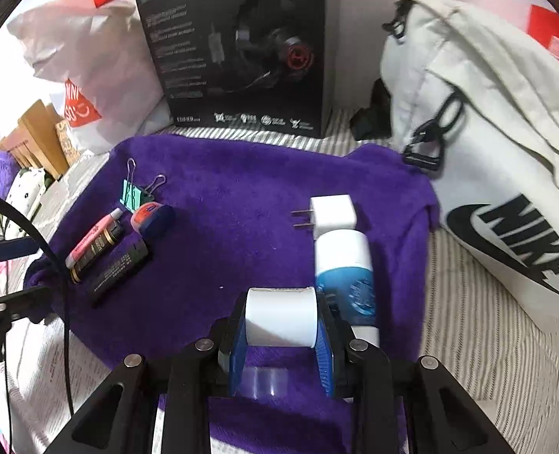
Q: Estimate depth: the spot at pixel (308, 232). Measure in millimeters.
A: The spot at pixel (308, 232) sits about 182 mm away.
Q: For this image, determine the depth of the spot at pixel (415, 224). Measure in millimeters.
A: It's roughly 151 mm from the lens.
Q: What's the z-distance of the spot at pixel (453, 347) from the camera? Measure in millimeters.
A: Roughly 125 mm.
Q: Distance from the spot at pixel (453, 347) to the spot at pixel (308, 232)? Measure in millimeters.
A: ~149 mm
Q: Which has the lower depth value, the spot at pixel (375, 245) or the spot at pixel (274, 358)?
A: That would be the spot at pixel (274, 358).
